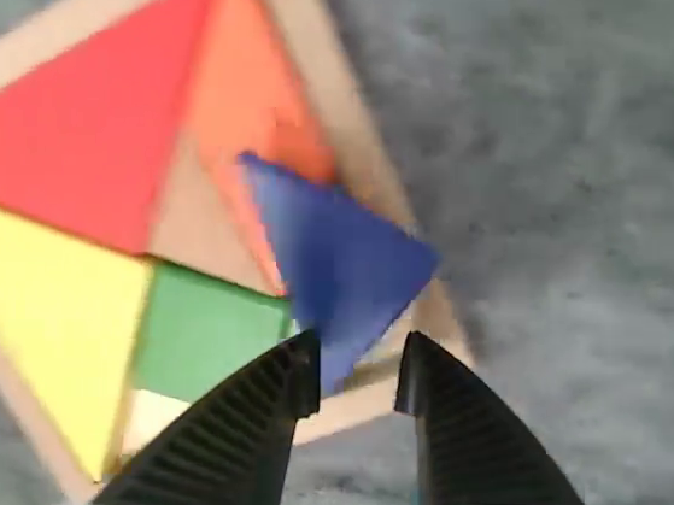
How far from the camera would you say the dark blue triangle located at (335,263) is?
12.6 cm

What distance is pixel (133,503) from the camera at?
7.9 cm

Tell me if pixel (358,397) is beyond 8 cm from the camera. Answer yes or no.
yes

